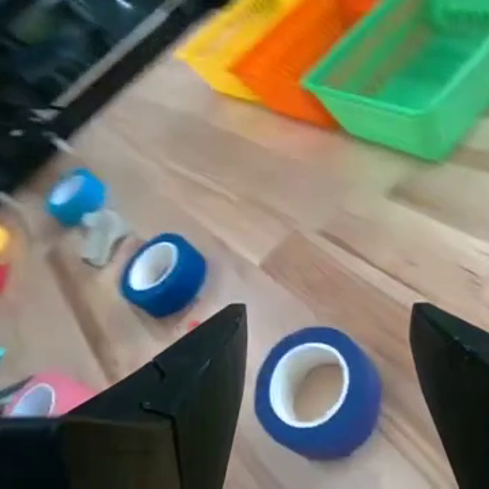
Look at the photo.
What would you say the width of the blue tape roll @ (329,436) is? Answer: Approximately 0.065 m.
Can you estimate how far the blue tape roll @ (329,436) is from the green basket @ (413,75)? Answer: About 0.286 m apart.
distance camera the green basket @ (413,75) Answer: It's about 0.357 m away.
